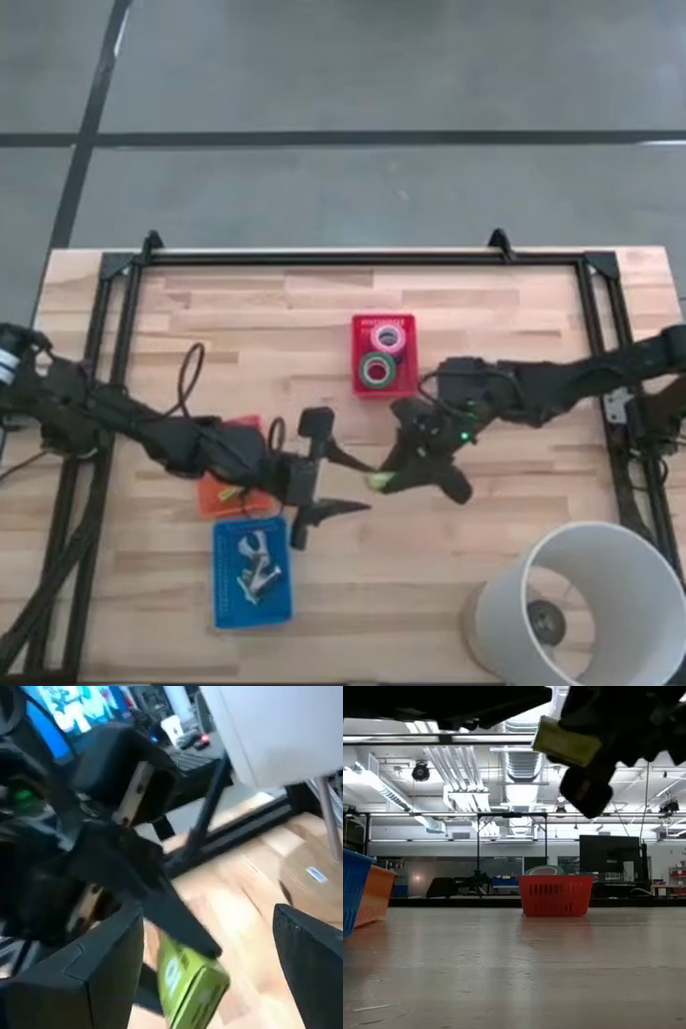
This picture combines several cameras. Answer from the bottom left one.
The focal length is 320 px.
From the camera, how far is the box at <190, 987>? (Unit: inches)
It's 4.5 in away.
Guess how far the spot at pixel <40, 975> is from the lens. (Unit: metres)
0.061 m, roughly.
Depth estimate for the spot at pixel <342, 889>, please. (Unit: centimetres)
Its depth is about 32.2 cm.
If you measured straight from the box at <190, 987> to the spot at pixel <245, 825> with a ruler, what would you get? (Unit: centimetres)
It's about 48.5 cm.
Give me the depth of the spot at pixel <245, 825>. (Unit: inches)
Estimated at 22.5 in.
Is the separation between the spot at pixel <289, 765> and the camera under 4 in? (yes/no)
No
